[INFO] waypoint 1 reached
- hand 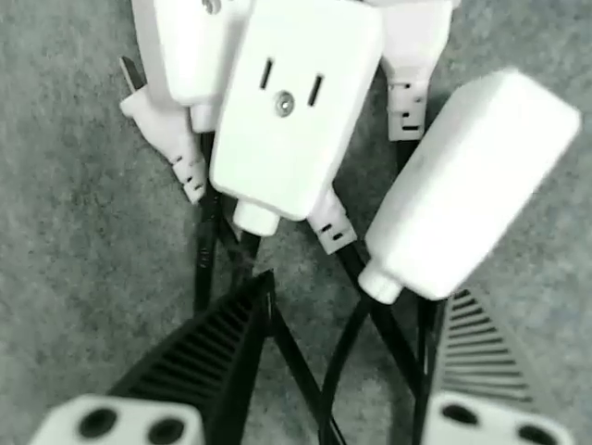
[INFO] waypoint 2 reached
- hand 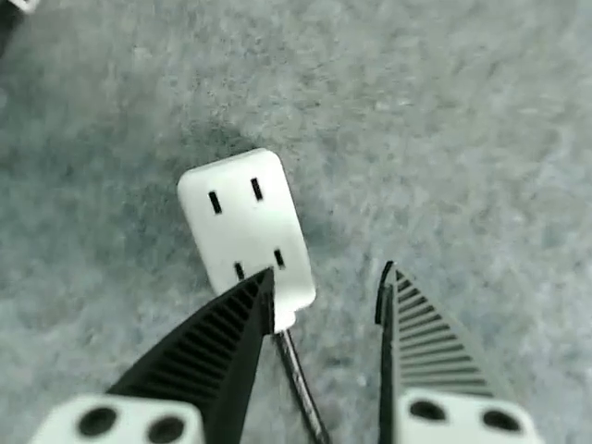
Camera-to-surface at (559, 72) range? ~0.147 metres
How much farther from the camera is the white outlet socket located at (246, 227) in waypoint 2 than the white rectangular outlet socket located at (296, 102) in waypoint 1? 0.033 metres
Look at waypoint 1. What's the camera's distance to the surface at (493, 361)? ~0.086 metres
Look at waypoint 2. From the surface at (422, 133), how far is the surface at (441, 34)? ~0.034 metres
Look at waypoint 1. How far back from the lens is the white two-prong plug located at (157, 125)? ~0.127 metres
